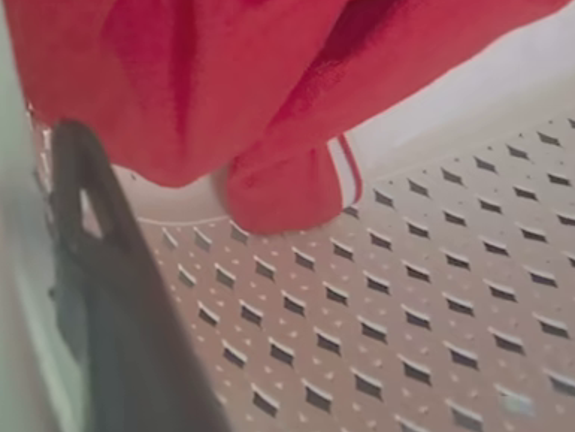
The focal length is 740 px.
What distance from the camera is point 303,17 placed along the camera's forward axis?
21.2 cm

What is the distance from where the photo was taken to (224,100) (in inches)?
8.30

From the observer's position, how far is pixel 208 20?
201mm

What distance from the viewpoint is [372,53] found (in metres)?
0.24

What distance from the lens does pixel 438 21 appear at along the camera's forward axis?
24.3cm
